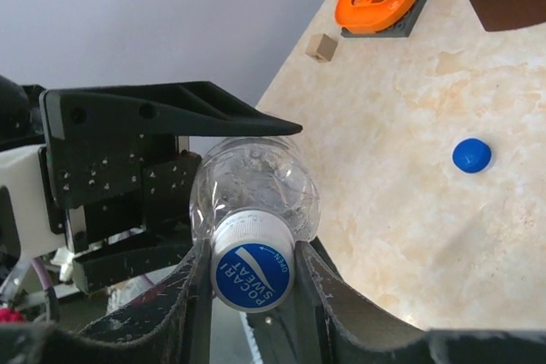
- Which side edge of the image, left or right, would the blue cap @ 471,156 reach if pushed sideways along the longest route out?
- left
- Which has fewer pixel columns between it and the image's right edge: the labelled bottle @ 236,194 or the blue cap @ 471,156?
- the blue cap
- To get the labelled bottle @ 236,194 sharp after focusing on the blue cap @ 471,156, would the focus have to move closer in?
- yes
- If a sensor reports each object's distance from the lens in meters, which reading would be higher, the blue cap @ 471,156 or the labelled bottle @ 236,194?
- the blue cap
